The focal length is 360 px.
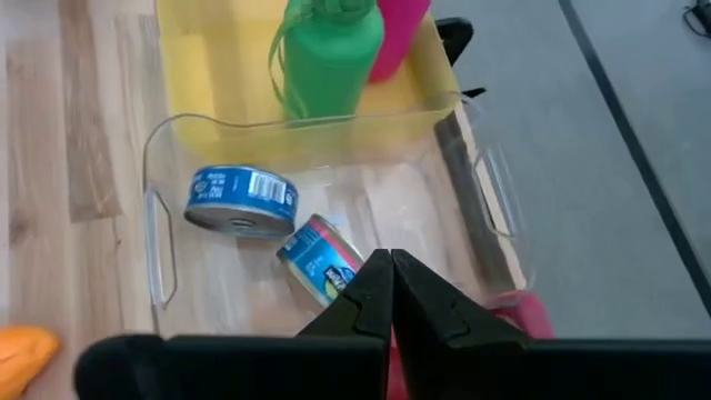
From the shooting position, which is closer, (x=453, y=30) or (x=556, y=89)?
(x=453, y=30)

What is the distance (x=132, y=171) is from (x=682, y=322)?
189.1cm

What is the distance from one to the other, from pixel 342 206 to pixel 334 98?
0.110 metres

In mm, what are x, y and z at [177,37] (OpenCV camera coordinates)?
(-187, -173, 376)

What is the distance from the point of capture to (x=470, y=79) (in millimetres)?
1547

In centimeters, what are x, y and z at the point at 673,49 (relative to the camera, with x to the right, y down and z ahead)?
(164.7, -78.8, 185.1)

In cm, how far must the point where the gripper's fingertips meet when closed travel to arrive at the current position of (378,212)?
25.4

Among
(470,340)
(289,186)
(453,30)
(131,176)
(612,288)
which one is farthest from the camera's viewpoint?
(612,288)

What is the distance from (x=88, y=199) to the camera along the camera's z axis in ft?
1.029

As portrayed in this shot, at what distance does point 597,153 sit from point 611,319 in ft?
2.263

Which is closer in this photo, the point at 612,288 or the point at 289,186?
the point at 289,186

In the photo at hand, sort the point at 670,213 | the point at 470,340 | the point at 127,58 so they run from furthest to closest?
the point at 670,213 → the point at 127,58 → the point at 470,340

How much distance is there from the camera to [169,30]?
37.6 centimetres

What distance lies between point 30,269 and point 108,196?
0.079 m

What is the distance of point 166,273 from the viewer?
0.310 metres

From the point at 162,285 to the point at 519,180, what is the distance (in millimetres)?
1410

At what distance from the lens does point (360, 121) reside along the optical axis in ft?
1.032

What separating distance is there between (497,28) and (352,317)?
1.920 metres

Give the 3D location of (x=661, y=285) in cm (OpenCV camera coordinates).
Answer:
(122.1, 33.1, 142.4)

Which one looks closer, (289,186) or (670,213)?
(289,186)

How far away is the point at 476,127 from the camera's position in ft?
1.329

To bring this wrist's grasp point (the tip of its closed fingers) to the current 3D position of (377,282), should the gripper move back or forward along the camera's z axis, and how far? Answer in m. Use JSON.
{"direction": "back", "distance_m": 0.029}

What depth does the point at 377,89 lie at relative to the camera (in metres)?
0.403

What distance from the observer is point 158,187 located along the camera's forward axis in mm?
329

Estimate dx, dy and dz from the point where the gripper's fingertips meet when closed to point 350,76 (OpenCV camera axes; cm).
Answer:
(-1.4, -11.1, 15.7)

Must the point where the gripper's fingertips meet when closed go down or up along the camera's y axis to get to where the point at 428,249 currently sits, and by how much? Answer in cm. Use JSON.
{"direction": "down", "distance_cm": 2.9}

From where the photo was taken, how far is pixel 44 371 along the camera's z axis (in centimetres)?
27.3
